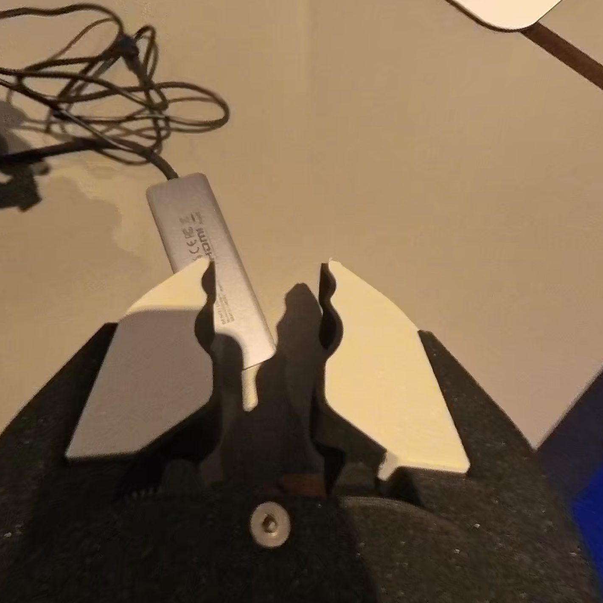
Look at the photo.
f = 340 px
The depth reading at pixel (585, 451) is 185 mm.
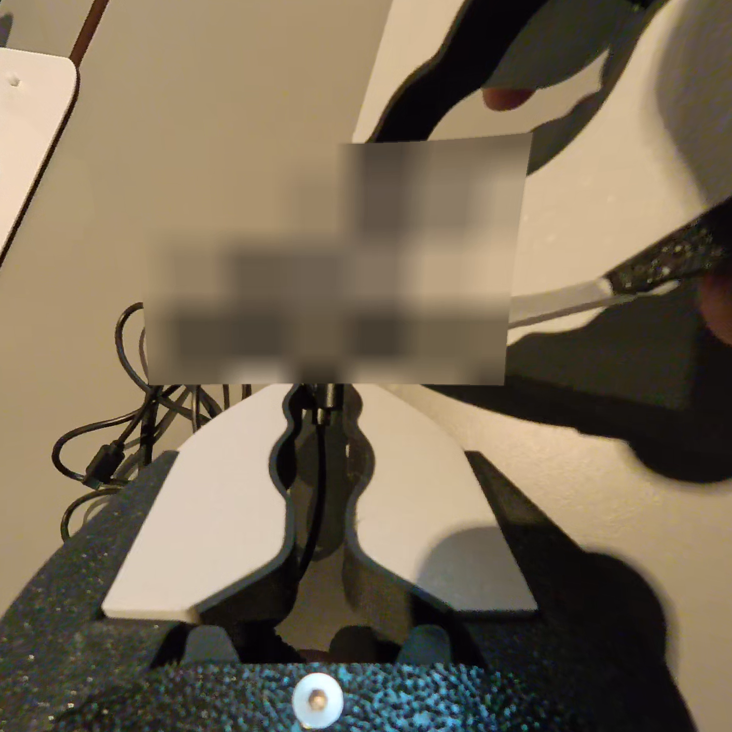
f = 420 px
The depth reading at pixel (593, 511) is 116 mm.
